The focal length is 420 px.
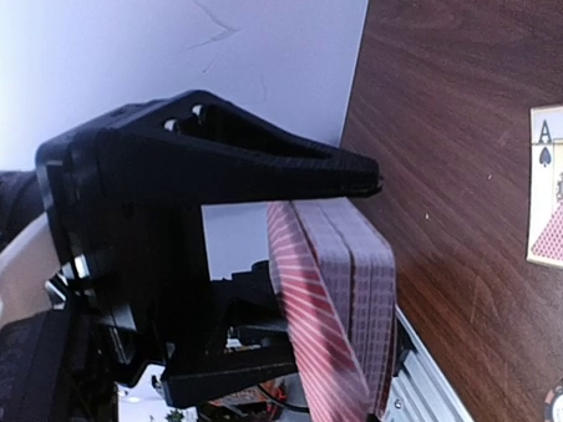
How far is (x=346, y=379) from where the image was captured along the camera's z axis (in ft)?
0.311

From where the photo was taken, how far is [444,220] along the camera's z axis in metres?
0.335

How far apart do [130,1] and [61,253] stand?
42.2 centimetres

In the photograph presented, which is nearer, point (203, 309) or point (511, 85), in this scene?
point (203, 309)

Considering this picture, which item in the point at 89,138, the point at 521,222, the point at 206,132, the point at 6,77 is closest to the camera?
the point at 89,138

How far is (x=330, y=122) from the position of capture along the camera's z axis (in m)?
0.582

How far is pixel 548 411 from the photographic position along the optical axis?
0.596 ft

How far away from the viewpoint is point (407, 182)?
38.6 cm

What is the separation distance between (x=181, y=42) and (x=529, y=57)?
15.52 inches

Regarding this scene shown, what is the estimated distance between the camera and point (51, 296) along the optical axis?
134mm

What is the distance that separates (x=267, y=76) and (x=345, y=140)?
0.131 meters

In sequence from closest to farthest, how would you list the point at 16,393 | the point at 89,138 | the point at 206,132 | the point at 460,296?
the point at 16,393 < the point at 89,138 < the point at 206,132 < the point at 460,296

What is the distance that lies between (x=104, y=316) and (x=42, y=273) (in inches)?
1.01

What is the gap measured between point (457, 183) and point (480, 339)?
12.4 cm

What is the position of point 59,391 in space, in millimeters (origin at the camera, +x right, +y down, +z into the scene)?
(-46, 37, 74)

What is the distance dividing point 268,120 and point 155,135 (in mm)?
464

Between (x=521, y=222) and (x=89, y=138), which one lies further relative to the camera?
(x=521, y=222)

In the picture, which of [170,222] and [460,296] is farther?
[460,296]

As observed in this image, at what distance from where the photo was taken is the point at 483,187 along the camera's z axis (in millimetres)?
287

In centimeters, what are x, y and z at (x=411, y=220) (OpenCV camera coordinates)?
(12.1, 0.9, 38.1)

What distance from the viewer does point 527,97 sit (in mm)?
240

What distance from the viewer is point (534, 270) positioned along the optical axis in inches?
9.37

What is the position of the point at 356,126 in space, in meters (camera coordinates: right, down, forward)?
(0.089, -0.100, 0.489)
